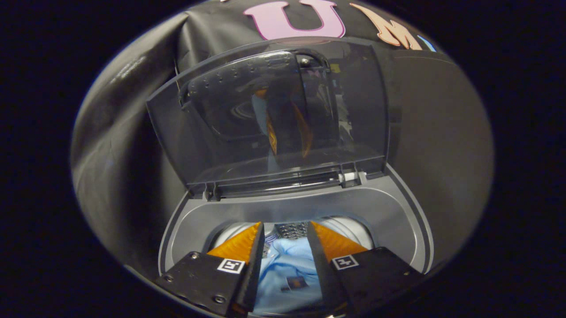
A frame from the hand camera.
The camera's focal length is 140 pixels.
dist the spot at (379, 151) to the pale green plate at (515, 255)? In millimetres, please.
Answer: I don't see the pale green plate anywhere in the frame.
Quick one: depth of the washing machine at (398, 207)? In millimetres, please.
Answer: Estimated at 125 mm.
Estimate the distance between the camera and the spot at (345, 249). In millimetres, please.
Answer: It's about 79 mm away.
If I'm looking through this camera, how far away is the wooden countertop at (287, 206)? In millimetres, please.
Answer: I don't see any wooden countertop in this image.
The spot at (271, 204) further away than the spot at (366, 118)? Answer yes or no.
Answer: Yes.
